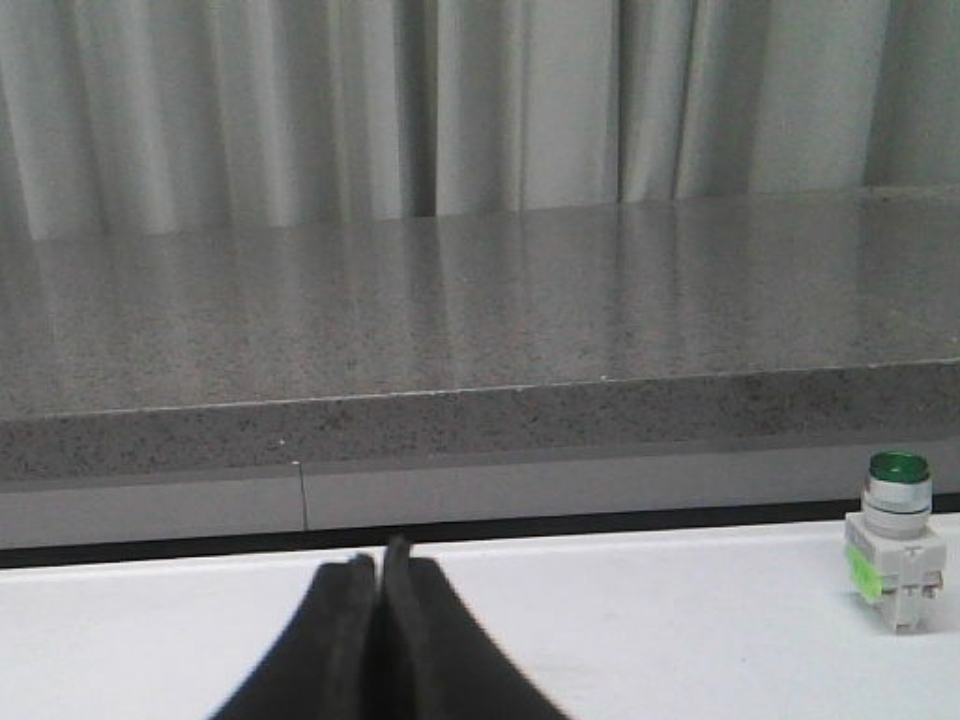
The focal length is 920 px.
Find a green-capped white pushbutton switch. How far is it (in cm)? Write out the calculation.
Location: (895, 552)
Edge pixels: (896, 451), (896, 631)
Size in pixels = 631 - 451 = 180 px
Real size: about 8.4 cm
Distance from the camera = focal length * real size / size in pixels = 920 * 8.4 / 180 = 42.9 cm
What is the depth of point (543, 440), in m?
0.516
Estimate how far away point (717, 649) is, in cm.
43.1
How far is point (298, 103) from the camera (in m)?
1.093
